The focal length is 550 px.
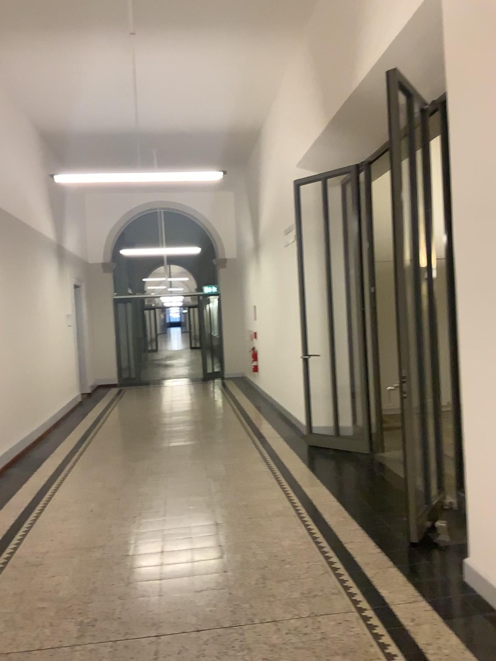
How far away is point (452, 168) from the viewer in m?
2.93

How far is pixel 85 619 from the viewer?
288 centimetres

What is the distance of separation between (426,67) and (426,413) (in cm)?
245

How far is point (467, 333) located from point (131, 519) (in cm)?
288

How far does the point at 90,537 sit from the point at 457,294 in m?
3.02

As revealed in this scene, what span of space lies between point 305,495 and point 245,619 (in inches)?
72.2

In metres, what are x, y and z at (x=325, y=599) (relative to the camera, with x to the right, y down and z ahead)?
(0.42, 1.49, 2.96)

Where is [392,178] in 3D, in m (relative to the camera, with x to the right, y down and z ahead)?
(0.93, -0.93, 3.52)

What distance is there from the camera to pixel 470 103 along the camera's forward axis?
109 inches

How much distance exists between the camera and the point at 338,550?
3.54 m

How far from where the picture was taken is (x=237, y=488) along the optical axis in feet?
16.0

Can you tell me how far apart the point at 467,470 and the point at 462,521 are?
1.11ft

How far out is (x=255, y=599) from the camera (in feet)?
9.82

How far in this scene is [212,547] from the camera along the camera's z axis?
3.67 metres

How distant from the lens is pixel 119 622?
2.83m

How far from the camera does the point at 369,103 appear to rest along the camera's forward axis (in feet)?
15.2

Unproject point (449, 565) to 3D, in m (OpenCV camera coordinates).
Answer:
(1.19, 1.43, 3.24)
